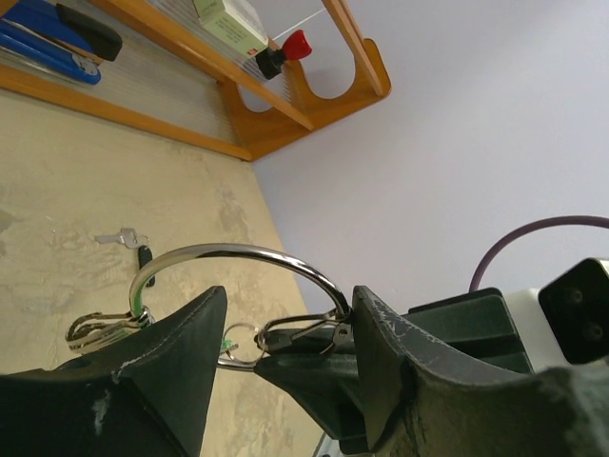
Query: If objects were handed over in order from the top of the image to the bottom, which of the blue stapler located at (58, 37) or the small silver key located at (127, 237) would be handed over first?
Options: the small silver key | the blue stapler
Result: the blue stapler
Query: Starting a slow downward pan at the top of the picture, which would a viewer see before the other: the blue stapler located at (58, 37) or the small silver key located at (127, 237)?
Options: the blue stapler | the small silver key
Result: the blue stapler
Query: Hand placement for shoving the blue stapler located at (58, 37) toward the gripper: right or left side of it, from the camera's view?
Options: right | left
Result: left
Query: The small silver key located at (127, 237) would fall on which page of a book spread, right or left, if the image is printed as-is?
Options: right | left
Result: left
